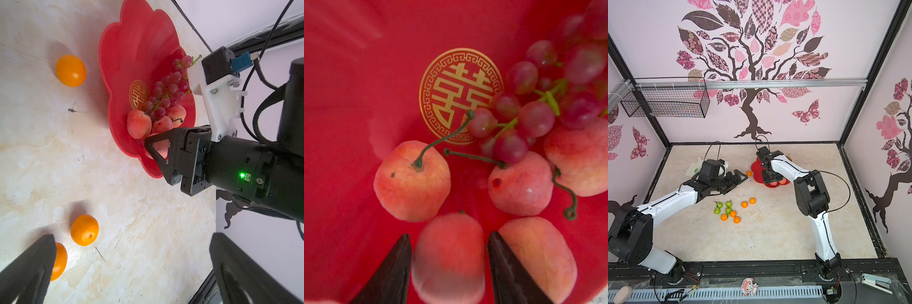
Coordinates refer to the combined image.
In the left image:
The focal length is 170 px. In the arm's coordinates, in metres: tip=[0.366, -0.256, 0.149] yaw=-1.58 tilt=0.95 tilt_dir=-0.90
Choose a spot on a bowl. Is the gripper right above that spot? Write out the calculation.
Bowl: at (138, 40)
Spot straight below the gripper: (37, 204)
Gap right in the picture ≈ 0.142 m
Gap up in the picture ≈ 0.230 m
Picture right, in the arm's axes = (cos(yaw), sin(yaw)) = (cos(-1.58), sin(-1.58)) = (-0.009, -1.000)
Picture up, in the arm's axes = (-sin(yaw), cos(yaw)) = (1.000, -0.009)
Move = gap right × picture right + gap up × picture up = 0.142 × (-0.009, -1.000) + 0.230 × (1.000, -0.009) = (0.229, -0.144) m
Goal = tip + move = (0.366, -0.256) + (0.229, -0.144) = (0.595, -0.400) m
Length of the move = √(0.229² + (-0.144)²) = 0.271 m
Lined up (within 0.02 m)? 0.271 ≥ 0.02, so no
